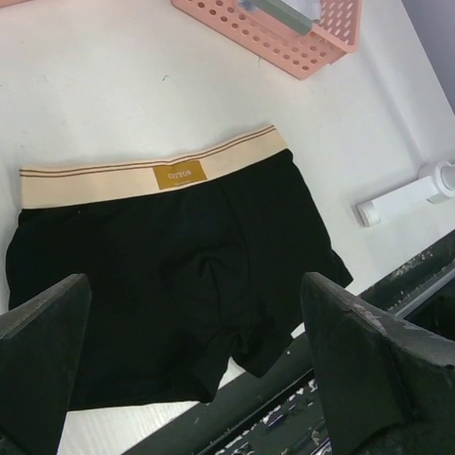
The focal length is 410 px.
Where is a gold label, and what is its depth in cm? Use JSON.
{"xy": [177, 174], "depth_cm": 40.4}
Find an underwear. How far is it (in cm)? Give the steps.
Pixel: (191, 232)
Edges: (158, 159), (198, 400)
Span in pixels = √((198 − 158)² + (400 − 159)²) = 244 px
Real span ≈ 22.5 cm
Depth = focal length × real span / span in pixels = 410 × 22.5 / 244 = 37.8 cm
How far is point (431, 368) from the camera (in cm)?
6.6
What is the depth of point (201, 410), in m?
0.37
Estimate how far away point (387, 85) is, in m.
0.61
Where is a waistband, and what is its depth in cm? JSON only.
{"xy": [55, 187], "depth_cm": 35.0}
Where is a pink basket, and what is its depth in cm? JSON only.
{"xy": [300, 52], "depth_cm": 47.5}
